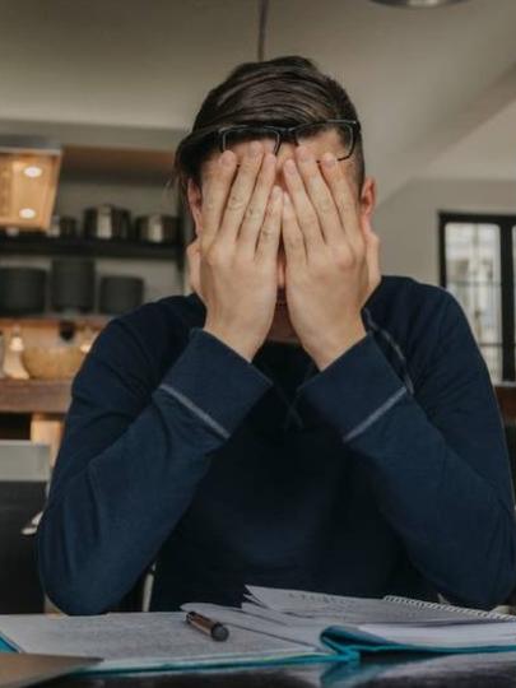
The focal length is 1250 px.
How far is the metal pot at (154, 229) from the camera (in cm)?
726.6
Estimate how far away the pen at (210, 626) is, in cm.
90.5
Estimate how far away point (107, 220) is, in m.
7.168
